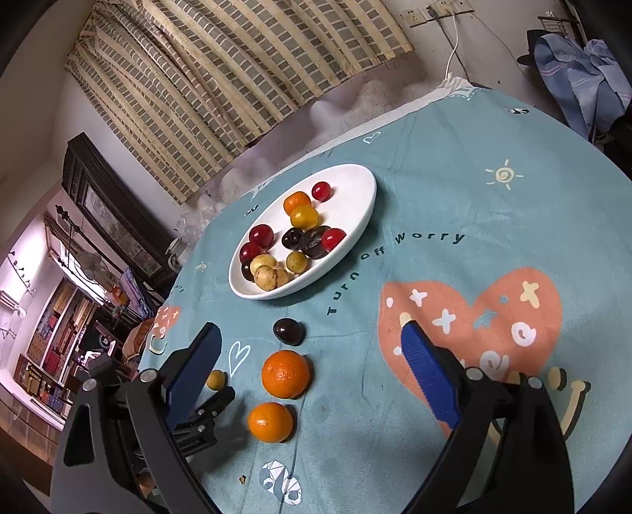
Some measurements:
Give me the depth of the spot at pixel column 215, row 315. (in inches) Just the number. 14.8
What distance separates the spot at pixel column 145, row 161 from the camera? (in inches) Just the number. 43.3
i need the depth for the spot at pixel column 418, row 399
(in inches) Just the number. 5.2
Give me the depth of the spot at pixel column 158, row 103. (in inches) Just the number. 35.1
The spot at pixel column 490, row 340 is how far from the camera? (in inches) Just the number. 4.8
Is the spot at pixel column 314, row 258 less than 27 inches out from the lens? yes
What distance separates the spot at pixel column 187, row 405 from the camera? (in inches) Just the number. 2.8
